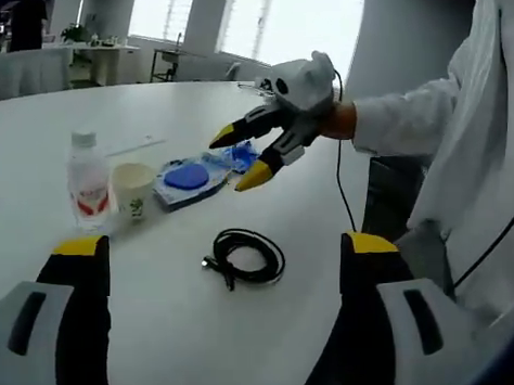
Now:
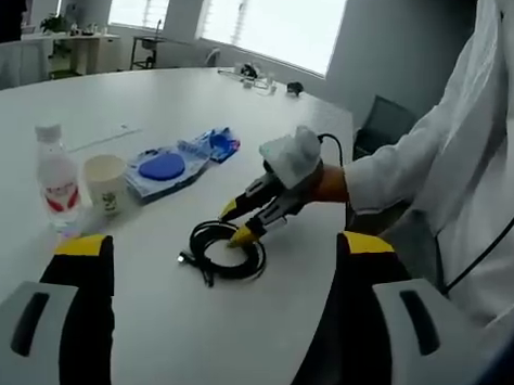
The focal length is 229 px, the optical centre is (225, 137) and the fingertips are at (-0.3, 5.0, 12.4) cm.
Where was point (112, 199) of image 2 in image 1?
[139, 205]
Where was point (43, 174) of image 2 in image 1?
[77, 178]
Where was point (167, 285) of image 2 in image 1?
[190, 288]
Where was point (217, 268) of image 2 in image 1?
[238, 273]
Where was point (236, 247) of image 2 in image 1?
[257, 253]
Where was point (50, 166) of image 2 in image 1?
[81, 171]
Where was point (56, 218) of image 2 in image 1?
[85, 221]
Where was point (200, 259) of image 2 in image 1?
[222, 264]
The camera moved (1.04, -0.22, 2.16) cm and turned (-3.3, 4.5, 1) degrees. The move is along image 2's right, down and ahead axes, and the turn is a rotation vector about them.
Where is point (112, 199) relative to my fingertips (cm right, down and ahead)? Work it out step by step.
In image 1: (139, 205)
Lens distortion: too large to triangulate
Depth ≈ 30.8 cm
Right of the camera ≈ -17.1 cm
Down from the camera ≈ 9.3 cm
From the fingertips = (right, down, depth) - fingertips = (-17.1, 9.3, 30.8) - (-0.3, 5.0, 12.4) = (-16.8, 4.3, 18.4) cm
Between the fingers? no
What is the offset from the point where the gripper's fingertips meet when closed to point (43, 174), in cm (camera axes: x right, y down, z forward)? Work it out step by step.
In image 1: (77, 178)
Lens distortion: too large to triangulate
Depth ≈ 20.1 cm
Right of the camera ≈ -21.0 cm
Down from the camera ≈ 4.2 cm
From the fingertips = (right, down, depth) - fingertips = (-21.0, 4.2, 20.1) - (-0.3, 5.0, 12.4) = (-20.7, -0.8, 7.7) cm
Between the fingers? no
